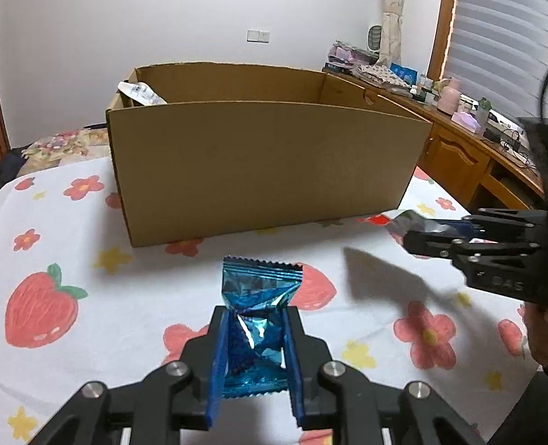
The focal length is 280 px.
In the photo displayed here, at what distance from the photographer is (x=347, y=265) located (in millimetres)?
250

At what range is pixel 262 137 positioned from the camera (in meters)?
0.203

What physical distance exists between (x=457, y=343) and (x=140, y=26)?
84.27 inches

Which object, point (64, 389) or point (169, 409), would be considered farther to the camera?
point (64, 389)

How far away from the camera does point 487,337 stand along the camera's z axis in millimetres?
197

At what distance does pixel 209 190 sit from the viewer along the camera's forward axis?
8.55 inches

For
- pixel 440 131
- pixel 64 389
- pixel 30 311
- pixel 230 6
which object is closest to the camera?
pixel 64 389

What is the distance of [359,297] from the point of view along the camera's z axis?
221mm

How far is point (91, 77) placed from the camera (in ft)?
4.750

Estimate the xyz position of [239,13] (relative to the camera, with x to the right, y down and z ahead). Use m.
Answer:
(-0.219, -1.519, 1.604)

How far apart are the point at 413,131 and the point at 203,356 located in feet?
0.925

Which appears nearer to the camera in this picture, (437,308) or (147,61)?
(437,308)

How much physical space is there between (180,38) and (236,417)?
2.101 m

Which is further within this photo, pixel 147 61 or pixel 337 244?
pixel 147 61

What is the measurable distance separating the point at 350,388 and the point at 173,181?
0.594 feet

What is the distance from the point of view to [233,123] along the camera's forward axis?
0.187 m

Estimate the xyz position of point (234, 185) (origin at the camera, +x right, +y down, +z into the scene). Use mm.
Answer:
(-31, -30, 223)

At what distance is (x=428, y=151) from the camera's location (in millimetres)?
1386

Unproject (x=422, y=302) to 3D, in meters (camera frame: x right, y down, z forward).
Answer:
(0.138, 0.070, 0.225)

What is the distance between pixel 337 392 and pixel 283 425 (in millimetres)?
94

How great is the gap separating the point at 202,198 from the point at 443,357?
0.237 metres

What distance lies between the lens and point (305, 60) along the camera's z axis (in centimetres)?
203.3

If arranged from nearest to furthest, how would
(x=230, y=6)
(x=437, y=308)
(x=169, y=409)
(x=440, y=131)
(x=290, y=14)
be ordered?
(x=169, y=409), (x=437, y=308), (x=440, y=131), (x=230, y=6), (x=290, y=14)
